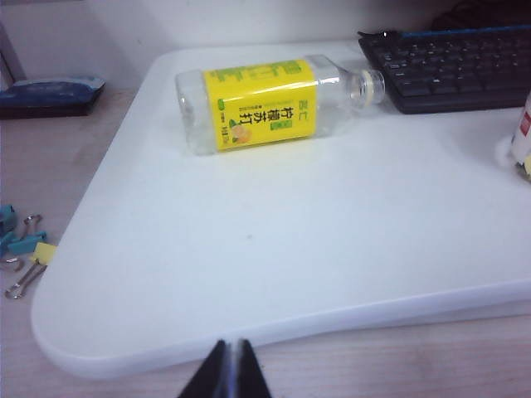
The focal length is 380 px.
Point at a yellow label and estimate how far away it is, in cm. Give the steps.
Location: (262, 103)
Edges: (212, 111), (315, 94)
Span in pixels = √((315 - 212)² + (111 - 94)²) = 104 px
Physical span ≈ 8.2 cm
Distance from the camera = focal length × physical span / span in pixels = 380 × 8.2 / 104 = 30.0 cm
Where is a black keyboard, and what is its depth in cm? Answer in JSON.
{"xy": [463, 70], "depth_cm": 36.9}
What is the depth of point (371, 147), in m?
0.315
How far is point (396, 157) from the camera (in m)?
0.300
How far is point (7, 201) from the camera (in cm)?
36.7
